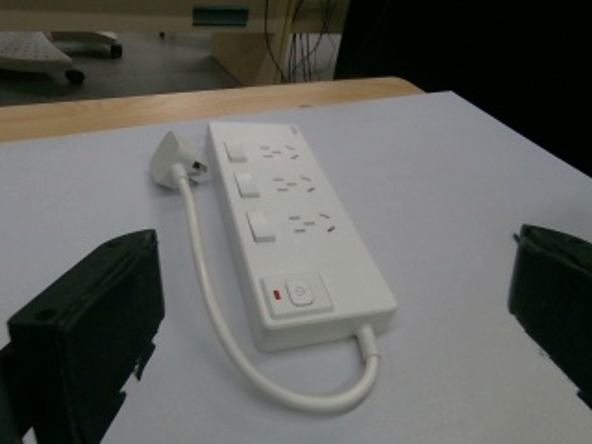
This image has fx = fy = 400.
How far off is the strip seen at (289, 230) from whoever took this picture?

27.2 cm.

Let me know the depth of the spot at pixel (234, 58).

202.5 cm.

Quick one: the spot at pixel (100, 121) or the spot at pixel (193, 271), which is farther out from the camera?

The spot at pixel (100, 121).

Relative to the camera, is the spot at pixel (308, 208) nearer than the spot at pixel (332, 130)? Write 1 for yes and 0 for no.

1

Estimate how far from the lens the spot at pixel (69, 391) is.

6.1 cm.

